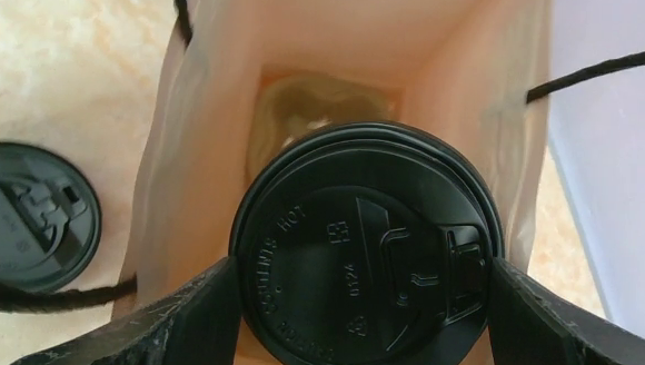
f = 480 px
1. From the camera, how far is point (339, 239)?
14.0 centimetres from the camera.
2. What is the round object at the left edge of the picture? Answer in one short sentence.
It is a plastic lid for a disposable cup.
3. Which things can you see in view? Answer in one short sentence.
I can see two dark cup lids, an open bag with cord handles, and a light mottled surface beneath them.
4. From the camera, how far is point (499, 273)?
Point (499, 273) sits about 12.8 centimetres away.
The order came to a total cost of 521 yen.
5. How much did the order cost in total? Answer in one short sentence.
The order cost 521 yen in total.
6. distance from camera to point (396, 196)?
Roughly 13.9 centimetres.
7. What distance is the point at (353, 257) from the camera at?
Looks like 14.0 centimetres.
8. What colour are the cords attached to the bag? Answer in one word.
Black
